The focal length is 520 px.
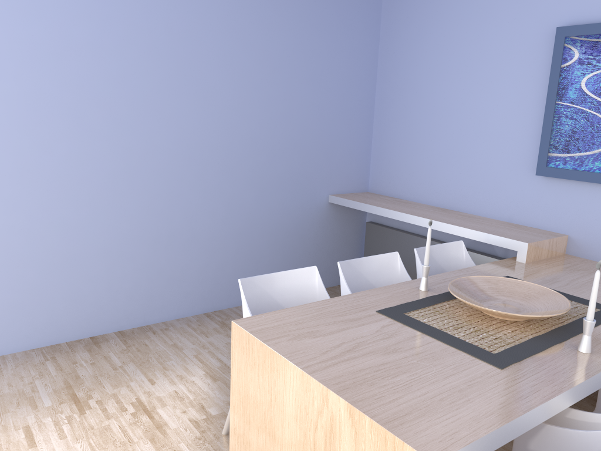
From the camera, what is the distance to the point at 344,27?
419 centimetres

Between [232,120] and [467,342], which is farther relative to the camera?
[232,120]

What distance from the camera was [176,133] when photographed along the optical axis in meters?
3.53

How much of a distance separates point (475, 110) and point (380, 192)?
1150 millimetres

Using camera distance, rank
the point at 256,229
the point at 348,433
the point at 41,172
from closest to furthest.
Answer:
the point at 348,433 → the point at 41,172 → the point at 256,229

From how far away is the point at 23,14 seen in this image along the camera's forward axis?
9.42 feet

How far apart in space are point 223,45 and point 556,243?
254 centimetres

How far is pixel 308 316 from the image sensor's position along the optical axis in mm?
2109

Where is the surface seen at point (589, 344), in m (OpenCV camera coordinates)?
(1.05, 0.43, 1.89)

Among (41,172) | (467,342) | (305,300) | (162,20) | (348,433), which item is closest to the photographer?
(348,433)

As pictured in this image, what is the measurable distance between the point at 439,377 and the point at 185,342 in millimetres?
2175

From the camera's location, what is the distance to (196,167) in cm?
367

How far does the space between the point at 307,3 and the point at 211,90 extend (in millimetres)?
1043

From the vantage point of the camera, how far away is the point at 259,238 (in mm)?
4107

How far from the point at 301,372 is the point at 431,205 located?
274 centimetres

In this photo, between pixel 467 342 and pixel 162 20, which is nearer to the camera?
pixel 467 342

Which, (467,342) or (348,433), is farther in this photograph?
(467,342)

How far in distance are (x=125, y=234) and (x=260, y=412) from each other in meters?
1.95

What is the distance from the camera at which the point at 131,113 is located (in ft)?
10.9

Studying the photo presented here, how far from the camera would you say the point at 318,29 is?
13.3ft

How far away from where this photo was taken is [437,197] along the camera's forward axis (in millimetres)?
4089

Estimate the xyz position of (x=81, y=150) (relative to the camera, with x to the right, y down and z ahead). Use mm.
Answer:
(-1342, -463, 3195)

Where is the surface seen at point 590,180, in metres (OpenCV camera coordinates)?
(1.72, -0.27, 3.08)
